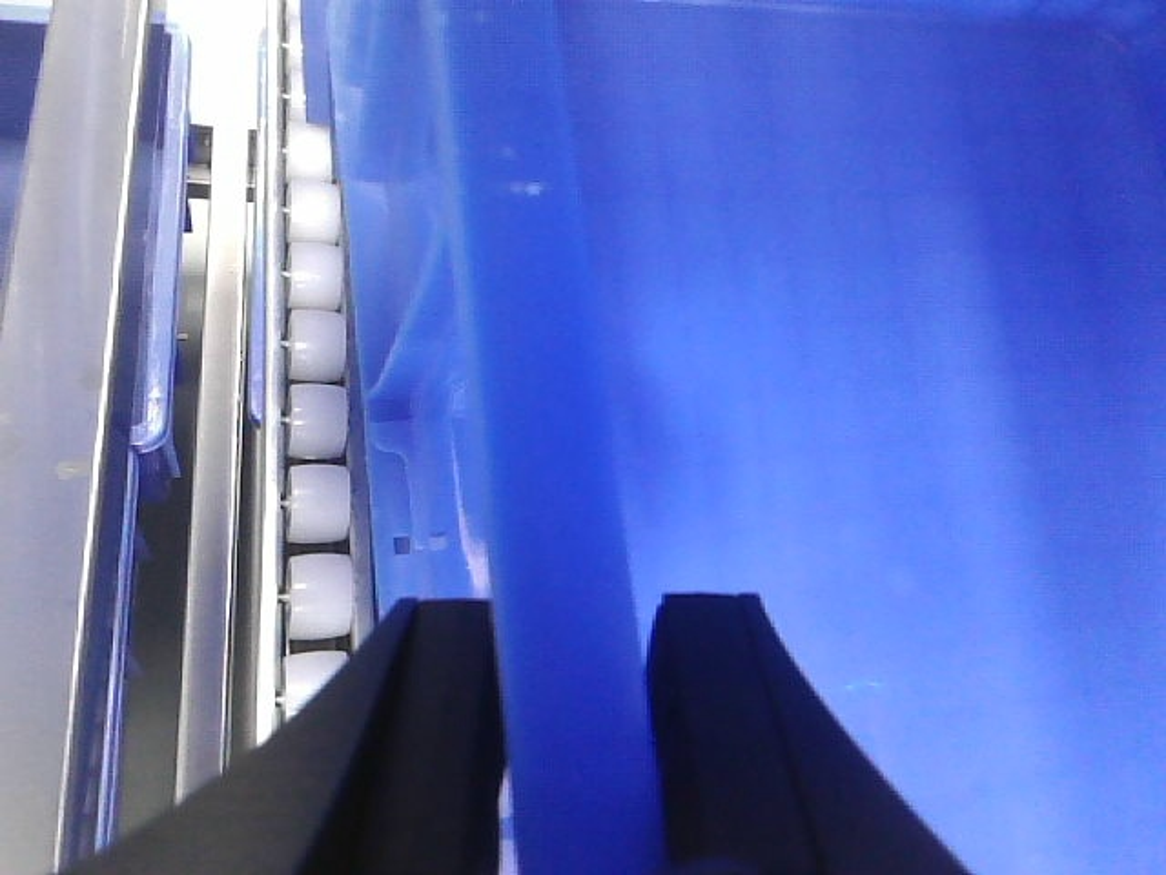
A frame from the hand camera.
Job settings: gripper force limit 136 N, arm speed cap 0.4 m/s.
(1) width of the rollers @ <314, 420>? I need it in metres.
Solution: 0.023m
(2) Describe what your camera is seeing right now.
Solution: Two dark gripper fingers reach in from the bottom of the view, one on each side of a blue plastic rim or wall. To the left of it is a row of small white rollers beside metal rails, with more pale and bluish plastic at the far left edge.
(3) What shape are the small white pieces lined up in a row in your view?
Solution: Short cylinders
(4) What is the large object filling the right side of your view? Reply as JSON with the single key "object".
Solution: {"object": "blue plastic bin"}
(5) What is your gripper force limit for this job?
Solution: 136 N
